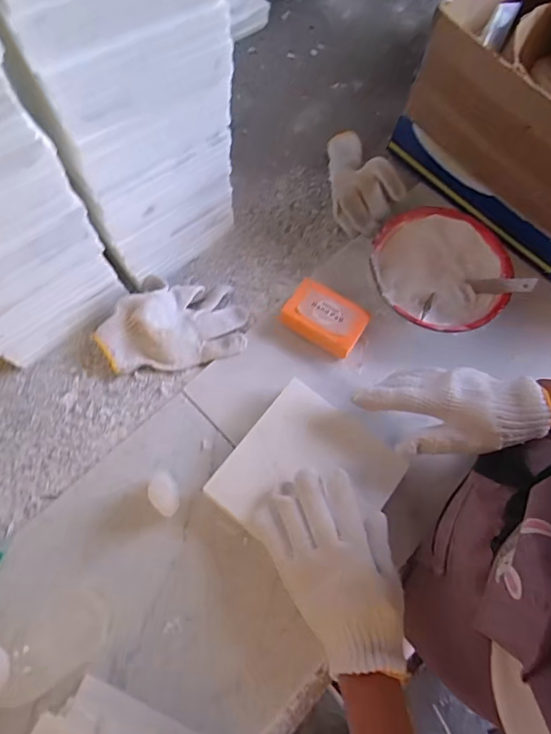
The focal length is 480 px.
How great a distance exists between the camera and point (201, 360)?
57.4 cm

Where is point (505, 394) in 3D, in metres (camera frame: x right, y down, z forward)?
(0.212, 0.025, 0.443)

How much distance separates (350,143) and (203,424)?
0.41 m

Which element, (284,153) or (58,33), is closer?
(58,33)

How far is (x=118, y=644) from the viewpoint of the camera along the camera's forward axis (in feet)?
1.49

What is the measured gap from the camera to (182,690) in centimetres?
46.0

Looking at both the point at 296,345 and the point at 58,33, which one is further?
the point at 296,345

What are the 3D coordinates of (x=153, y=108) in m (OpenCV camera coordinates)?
(-0.103, -0.219, 0.400)

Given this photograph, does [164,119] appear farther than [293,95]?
No

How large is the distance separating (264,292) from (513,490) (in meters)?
0.36

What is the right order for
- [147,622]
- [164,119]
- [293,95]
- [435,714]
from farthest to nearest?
[293,95]
[435,714]
[147,622]
[164,119]

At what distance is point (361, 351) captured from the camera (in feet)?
1.91

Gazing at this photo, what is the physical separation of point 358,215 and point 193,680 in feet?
1.82

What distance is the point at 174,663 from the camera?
466 millimetres

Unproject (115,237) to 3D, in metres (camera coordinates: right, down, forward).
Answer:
(-0.168, -0.135, 0.497)

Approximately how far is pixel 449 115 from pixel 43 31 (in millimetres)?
427

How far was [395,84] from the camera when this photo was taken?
72.5 cm

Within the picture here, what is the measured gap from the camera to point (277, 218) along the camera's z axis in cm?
65.3

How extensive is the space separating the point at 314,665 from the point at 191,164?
0.52m

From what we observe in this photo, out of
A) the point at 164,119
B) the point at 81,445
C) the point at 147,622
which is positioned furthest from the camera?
the point at 81,445

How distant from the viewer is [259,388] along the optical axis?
1.817 ft

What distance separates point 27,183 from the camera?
0.37 metres

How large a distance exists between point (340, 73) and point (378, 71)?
0.201ft
